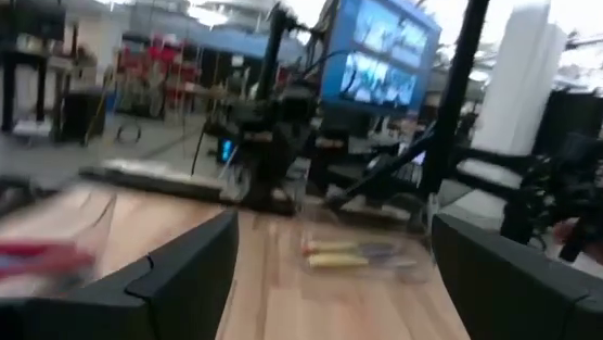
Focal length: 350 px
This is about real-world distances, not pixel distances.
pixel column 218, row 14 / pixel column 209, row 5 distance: 14 cm
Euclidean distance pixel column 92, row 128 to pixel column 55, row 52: 83 cm
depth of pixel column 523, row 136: 343 cm
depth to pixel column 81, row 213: 57 cm
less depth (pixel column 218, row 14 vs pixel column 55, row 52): pixel column 55, row 52
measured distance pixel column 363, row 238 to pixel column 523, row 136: 356 cm
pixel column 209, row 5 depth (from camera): 420 cm
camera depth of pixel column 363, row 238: 58 cm
